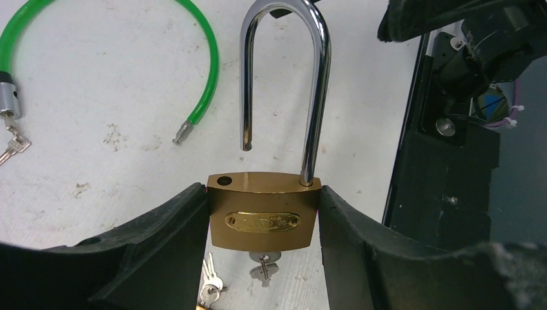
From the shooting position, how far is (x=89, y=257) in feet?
0.169

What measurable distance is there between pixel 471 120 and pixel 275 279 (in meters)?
0.368

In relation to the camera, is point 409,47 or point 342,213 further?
point 409,47

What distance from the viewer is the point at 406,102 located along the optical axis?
41.8 cm

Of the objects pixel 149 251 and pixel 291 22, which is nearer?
pixel 149 251

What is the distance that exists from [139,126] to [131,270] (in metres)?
0.322

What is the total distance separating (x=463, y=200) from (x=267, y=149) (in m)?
0.273

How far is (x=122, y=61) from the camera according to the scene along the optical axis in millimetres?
377

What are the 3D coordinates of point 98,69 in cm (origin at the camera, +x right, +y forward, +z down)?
(-23.1, 36.8, -11.9)

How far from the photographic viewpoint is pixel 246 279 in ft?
1.015

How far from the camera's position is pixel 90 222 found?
0.308m

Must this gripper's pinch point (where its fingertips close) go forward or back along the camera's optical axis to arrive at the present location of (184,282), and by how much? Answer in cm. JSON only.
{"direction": "back", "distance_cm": 4.8}

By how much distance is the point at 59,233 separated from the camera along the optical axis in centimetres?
30.0

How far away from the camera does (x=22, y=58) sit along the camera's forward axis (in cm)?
35.9

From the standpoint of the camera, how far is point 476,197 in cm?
37.7

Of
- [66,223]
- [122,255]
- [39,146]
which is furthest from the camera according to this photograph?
[39,146]

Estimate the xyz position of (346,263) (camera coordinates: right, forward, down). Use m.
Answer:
(0.022, 0.081, 0.031)

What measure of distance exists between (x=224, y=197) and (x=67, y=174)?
0.944 ft

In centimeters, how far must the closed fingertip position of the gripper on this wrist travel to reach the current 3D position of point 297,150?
22.3

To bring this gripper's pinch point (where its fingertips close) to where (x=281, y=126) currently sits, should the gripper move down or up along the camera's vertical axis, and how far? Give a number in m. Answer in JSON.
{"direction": "up", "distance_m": 0.060}

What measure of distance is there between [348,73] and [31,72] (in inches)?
16.90

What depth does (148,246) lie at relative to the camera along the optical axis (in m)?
0.075

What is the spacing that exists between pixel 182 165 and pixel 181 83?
4.59 inches

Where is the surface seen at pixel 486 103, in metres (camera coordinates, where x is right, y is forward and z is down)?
(0.336, 0.431, -0.087)

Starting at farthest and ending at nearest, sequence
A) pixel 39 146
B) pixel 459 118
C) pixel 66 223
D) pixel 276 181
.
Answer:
pixel 459 118
pixel 39 146
pixel 66 223
pixel 276 181

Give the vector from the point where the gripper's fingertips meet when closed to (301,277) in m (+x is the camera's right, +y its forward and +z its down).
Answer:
(0.039, 0.170, 0.119)

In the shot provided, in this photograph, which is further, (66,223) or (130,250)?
(66,223)
